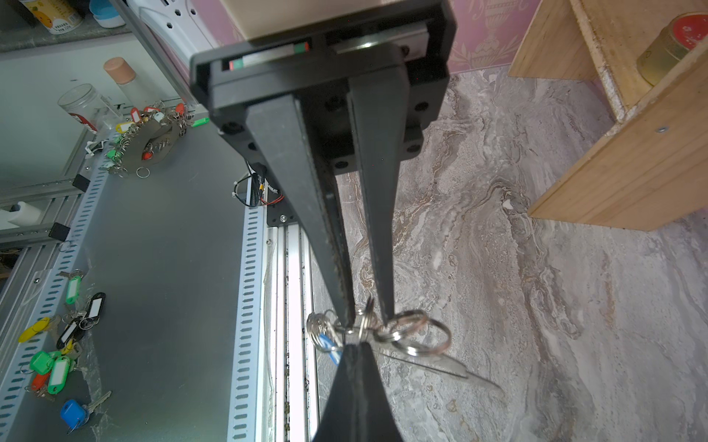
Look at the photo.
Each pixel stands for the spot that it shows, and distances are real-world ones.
Q1. For the log: distance between the point at (175, 203) and the point at (390, 142)?
A1. approx. 60 cm

Q2. Which is at a greater distance from the camera, the point at (346, 398) or the point at (175, 203)?
A2. the point at (175, 203)

Q3. is the point at (390, 142) nearer to camera compared to the point at (70, 128)
Yes or no?
A3. yes

Q4. What distance separates the point at (132, 168) from the camera?
A4. approx. 57 cm

Q5. Quick one: depth of the point at (440, 305)?
A5. approx. 41 cm

Q6. How far away does the point at (295, 93) sit from the point where this was shot?
A6. approx. 9 cm

